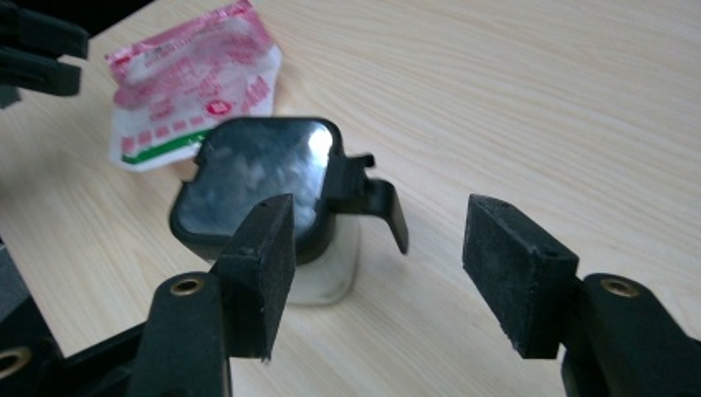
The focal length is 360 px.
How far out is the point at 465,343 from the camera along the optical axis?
0.644 feet

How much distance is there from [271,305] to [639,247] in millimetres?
231

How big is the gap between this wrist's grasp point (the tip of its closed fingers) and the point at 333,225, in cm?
5.0

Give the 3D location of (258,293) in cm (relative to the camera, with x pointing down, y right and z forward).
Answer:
(1.9, -1.8, 7.1)

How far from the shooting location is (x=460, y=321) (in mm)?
202

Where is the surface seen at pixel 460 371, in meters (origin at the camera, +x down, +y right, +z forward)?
(0.092, 0.059, 0.189)

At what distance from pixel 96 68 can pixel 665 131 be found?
0.527m

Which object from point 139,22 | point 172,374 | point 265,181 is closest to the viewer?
point 172,374

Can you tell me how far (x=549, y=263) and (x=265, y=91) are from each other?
0.277 m

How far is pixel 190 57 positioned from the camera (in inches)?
13.03

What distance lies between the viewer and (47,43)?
26.8cm

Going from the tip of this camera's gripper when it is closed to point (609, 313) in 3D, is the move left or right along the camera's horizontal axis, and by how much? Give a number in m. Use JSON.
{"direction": "right", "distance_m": 0.035}

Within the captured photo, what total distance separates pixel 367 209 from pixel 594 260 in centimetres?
14.6

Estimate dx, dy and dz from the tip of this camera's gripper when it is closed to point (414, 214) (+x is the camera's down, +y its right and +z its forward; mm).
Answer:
(4, 35, 131)

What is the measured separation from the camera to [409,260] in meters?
0.226

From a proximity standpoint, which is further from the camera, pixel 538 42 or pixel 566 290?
pixel 538 42

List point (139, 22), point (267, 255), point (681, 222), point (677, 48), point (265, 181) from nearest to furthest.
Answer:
point (267, 255) < point (265, 181) < point (681, 222) < point (677, 48) < point (139, 22)

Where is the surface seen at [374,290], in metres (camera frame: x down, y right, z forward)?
(0.056, 0.015, 0.219)

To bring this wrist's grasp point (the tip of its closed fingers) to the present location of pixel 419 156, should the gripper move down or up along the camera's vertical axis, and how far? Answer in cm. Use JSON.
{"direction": "up", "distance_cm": 3.8}

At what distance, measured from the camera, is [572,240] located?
0.715 ft

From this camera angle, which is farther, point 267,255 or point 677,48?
point 677,48

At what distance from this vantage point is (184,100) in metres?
0.302

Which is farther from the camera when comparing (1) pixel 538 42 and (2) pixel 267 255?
(1) pixel 538 42

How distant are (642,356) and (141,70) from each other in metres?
0.408

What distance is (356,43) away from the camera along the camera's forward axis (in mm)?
350

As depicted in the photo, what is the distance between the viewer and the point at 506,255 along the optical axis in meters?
0.079

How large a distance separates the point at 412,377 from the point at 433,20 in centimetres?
32.0
